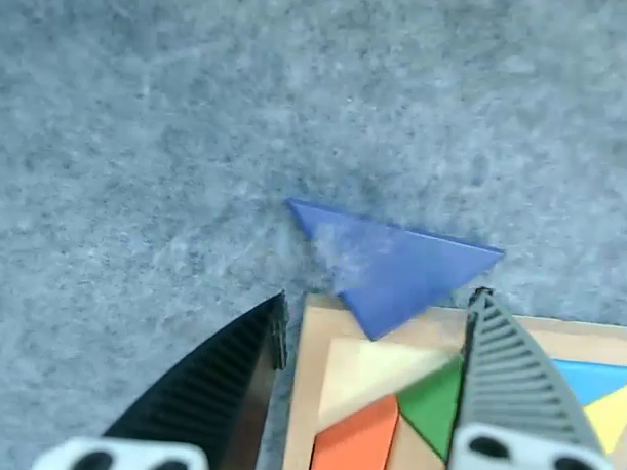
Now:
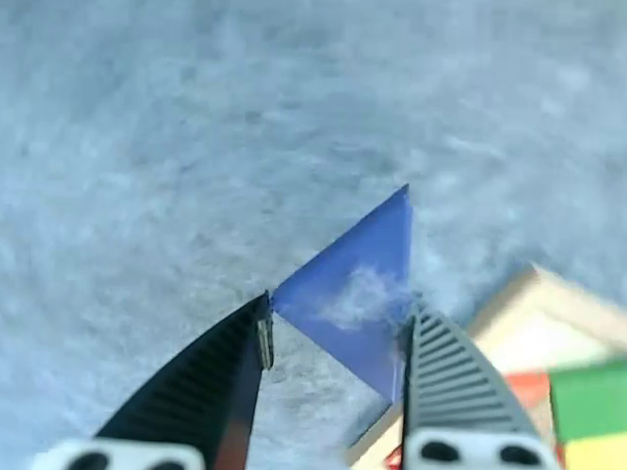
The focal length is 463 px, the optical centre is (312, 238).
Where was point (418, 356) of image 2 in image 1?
on the gripper
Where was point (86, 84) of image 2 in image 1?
out of view
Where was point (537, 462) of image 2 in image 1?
on the gripper
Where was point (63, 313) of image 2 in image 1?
out of view
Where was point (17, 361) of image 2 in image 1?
out of view
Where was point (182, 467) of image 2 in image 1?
on the gripper
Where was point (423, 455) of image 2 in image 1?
on the gripper
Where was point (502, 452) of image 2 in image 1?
on the gripper
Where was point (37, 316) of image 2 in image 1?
out of view
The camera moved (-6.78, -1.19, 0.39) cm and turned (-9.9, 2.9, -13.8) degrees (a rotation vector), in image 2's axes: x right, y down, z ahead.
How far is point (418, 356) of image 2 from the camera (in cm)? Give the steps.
Same point in image 1: it moves with the camera, so can't triangulate
Depth ≈ 10.3 cm
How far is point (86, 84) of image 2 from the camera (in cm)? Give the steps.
Same point in image 1: out of view, so can't triangulate
Depth ≈ 12.6 cm
